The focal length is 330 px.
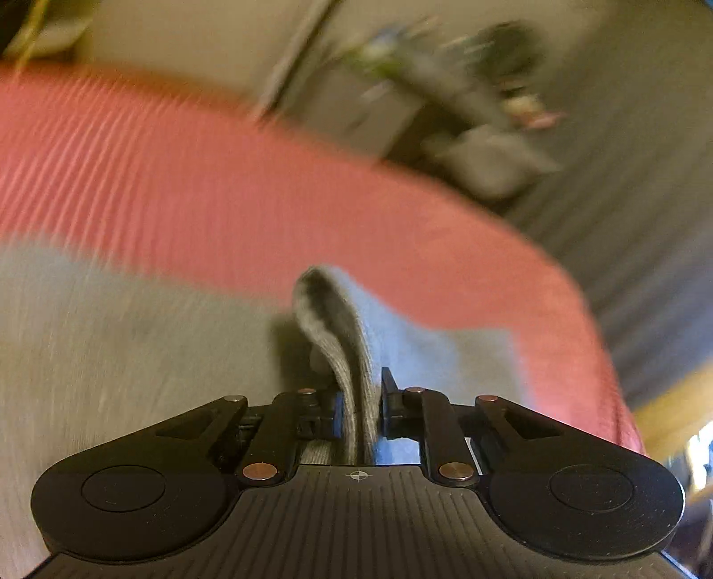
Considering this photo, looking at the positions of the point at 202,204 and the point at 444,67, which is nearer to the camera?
the point at 202,204

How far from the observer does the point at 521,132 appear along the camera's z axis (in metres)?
1.475

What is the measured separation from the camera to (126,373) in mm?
141

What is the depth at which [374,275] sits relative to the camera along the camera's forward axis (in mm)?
349

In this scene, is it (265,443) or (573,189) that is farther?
(573,189)

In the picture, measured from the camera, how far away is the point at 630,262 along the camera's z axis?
1.066m

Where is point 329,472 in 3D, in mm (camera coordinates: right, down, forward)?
(-7, 36, 61)

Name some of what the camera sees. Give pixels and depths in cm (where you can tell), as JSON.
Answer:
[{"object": "bed", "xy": [223, 201], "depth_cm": 29.0}, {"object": "pants", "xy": [352, 356]}]

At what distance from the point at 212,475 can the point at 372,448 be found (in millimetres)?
69

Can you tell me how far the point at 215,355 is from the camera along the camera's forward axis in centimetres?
17.2

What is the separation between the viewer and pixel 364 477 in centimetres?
6.0

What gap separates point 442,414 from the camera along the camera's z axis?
8.6 cm

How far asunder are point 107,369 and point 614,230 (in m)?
1.643

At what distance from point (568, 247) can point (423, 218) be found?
3.915ft

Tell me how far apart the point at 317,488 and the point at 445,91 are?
60.47 inches

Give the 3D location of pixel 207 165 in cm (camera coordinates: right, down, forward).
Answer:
(-16.5, -13.9, 30.7)

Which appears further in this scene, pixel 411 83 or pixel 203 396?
pixel 411 83

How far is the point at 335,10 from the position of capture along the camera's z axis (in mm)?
1090
